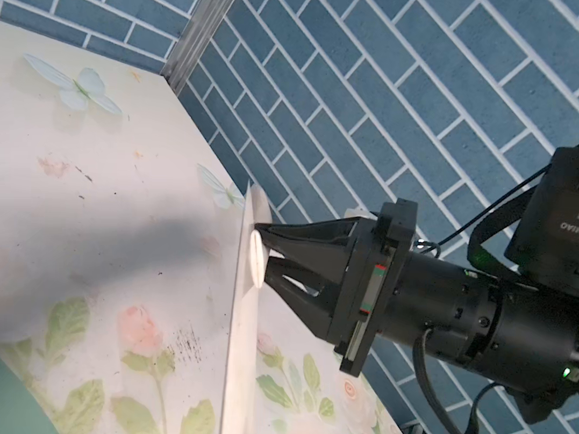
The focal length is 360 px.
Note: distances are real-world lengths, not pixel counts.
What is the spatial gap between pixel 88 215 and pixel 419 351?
30.6cm

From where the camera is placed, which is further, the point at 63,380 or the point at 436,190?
the point at 436,190

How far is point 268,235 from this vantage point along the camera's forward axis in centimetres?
23.4

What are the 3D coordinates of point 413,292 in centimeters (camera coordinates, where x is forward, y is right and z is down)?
(20.7, 6.7, 4.1)

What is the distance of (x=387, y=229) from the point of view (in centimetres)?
21.1

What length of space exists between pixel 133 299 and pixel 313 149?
40.1 centimetres

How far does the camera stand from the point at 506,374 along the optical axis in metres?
0.203

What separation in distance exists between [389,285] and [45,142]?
1.154 ft

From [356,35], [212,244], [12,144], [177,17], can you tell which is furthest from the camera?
[177,17]

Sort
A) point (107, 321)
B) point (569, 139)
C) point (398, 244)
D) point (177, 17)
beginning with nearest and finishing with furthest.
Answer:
point (398, 244) < point (107, 321) < point (569, 139) < point (177, 17)

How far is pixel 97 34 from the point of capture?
0.567m

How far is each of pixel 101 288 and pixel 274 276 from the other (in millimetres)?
164

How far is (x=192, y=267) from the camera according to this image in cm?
39.7

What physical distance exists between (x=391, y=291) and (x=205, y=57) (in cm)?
63.1

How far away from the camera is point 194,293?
1.230 ft

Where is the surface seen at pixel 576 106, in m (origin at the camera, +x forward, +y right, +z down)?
(0.493, 0.327, -0.112)

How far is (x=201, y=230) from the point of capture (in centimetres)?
45.0

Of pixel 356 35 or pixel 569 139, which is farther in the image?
pixel 356 35

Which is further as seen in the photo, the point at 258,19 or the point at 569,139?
the point at 258,19

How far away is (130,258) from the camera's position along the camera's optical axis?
34.0cm

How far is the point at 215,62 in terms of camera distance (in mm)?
700

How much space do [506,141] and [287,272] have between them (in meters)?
0.399

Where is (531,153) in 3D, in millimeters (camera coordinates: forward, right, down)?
(510, 295, -66)
